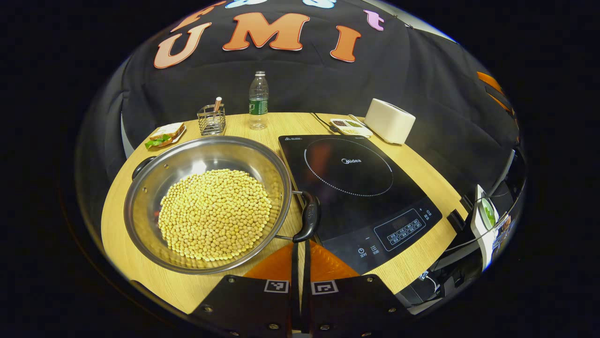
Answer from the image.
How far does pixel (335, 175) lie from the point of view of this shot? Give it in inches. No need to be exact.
roughly 10 inches
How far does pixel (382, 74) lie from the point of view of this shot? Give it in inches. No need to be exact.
roughly 23 inches
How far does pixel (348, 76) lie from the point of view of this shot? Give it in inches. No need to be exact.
roughly 24 inches
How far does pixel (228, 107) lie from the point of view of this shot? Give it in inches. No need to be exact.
roughly 25 inches
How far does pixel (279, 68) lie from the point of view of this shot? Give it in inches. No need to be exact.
roughly 21 inches
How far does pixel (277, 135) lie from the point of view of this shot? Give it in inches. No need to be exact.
roughly 18 inches
